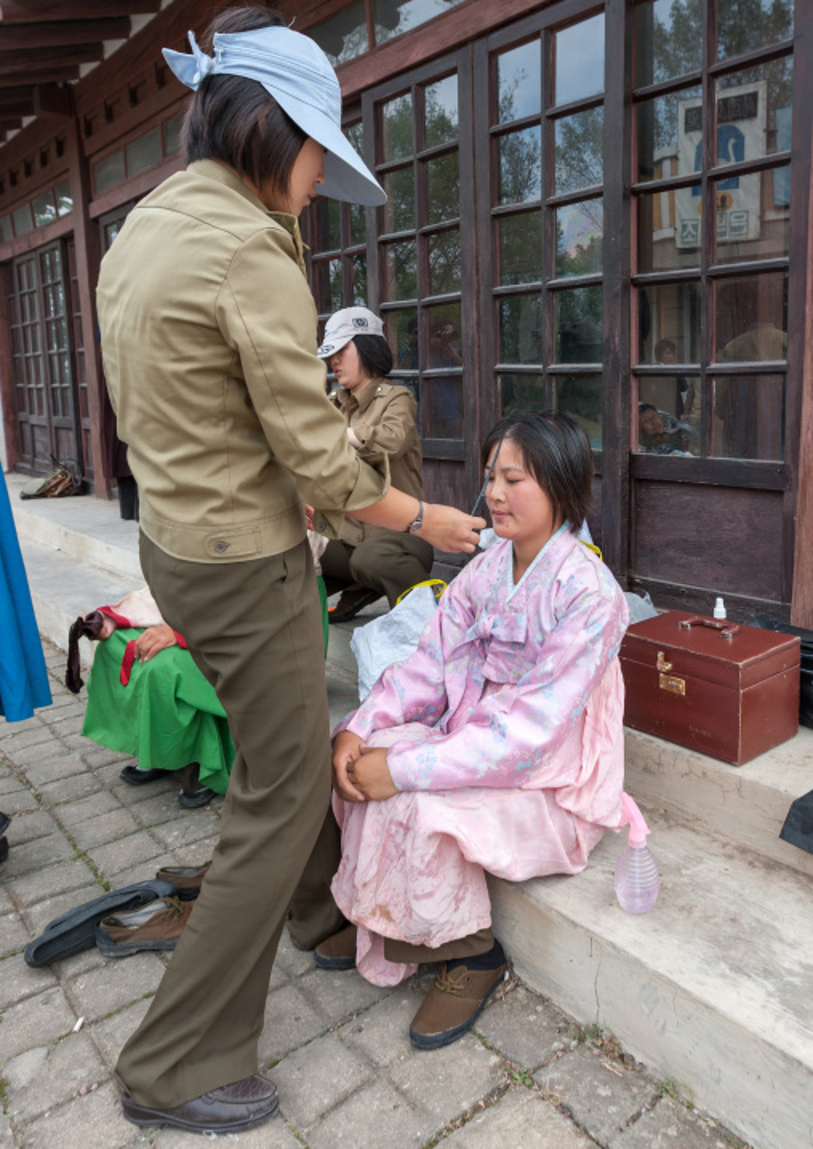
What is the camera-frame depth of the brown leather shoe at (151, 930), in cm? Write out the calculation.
Edges: (96, 933), (186, 922)
Actual size across the line of sight: about 25.4 cm
Size in the image = sqrt((186 - 96)^2 + (933 - 922)^2) = 91 px
Focal length: about 900 px
Distance = focal length * actual size / size in the image = 900 * 25.4 / 91 = 251.2 cm
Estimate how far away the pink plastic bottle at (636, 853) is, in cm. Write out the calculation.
Edges: (631, 797), (630, 914)
Actual size across the line of sight: about 27.8 cm
Size in the image = sqrt((631 - 630)^2 + (914 - 797)^2) = 117 px
Distance = focal length * actual size / size in the image = 900 * 27.8 / 117 = 213.8 cm
